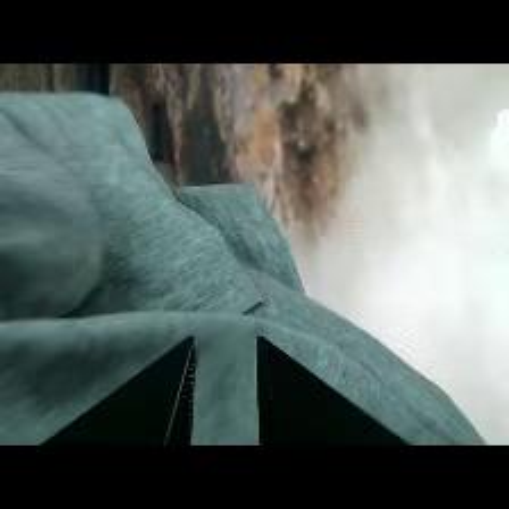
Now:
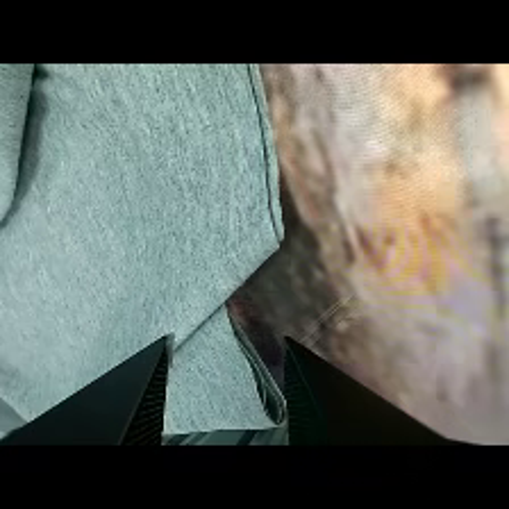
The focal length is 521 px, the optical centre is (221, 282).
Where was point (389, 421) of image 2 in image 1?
on the gripper
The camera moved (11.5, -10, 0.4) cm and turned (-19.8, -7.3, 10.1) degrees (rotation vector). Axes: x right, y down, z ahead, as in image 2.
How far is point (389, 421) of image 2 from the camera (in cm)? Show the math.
Same point in image 1: it moves with the camera, so can't triangulate
Depth by eye ≈ 14.9 cm
